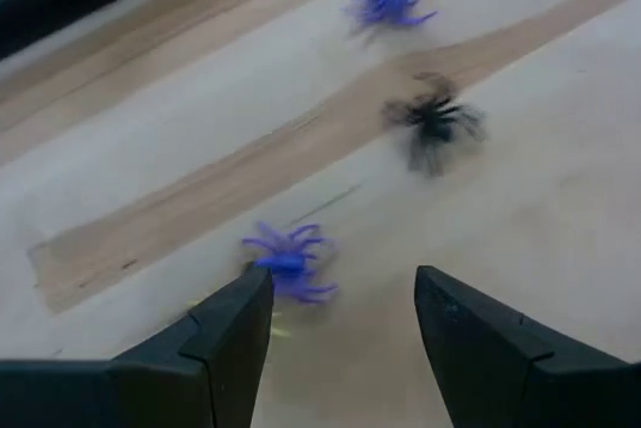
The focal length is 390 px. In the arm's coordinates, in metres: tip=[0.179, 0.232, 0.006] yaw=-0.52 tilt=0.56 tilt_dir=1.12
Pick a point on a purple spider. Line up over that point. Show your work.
Purple spider: at (290, 258)
Spot straight below the gripper: (346, 287)
Error right in the picture ≈ -0.018 m
Error up in the picture ≈ 0.009 m
Picture right, in the arm's axes = (cos(yaw), sin(yaw)) = (cos(-0.52), sin(-0.52)) = (0.868, -0.497)
Picture up, in the arm's axes = (-sin(yaw), cos(yaw)) = (0.497, 0.868)
Move = error right * picture right + error up * picture up = -0.018 * (0.868, -0.497) + 0.009 * (0.497, 0.868) = (-0.011, 0.017) m
New position = tip + move = (0.179, 0.232) + (-0.011, 0.017) = (0.168, 0.249) m
Length of the move = sqrt((-0.011)^2 + 0.017^2) = 0.02025 m
Lined up before the move (within 0.02 m)? 0.02025 >= 0.02, so no
